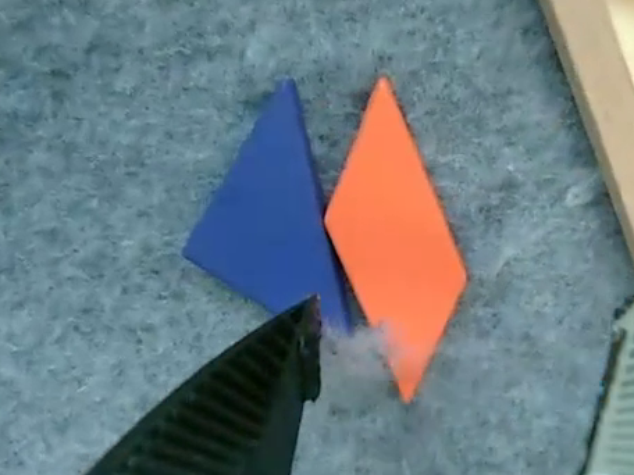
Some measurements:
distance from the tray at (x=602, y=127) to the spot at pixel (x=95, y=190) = 115 mm
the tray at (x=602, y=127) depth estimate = 125 mm
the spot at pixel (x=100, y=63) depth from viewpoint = 146 mm
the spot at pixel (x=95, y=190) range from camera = 152 mm
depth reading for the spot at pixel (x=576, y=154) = 135 mm
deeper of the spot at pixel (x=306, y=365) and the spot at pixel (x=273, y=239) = the spot at pixel (x=273, y=239)
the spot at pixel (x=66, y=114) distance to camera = 149 mm
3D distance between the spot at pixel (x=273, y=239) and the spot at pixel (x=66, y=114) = 57 mm
